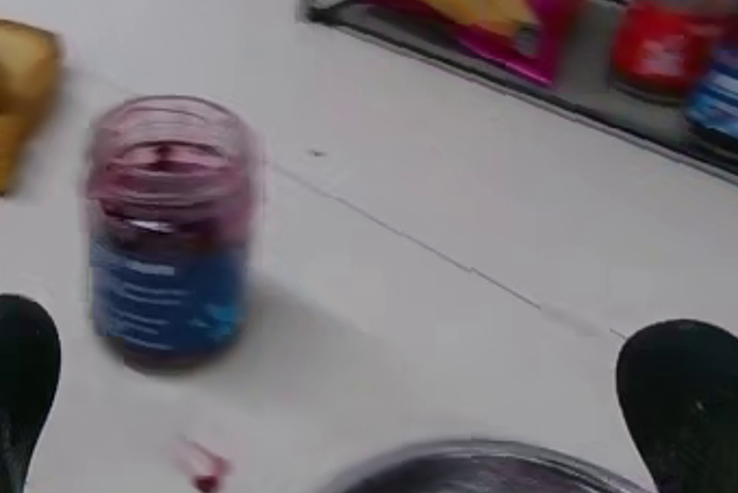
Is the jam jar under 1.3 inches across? No
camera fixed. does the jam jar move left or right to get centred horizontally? right
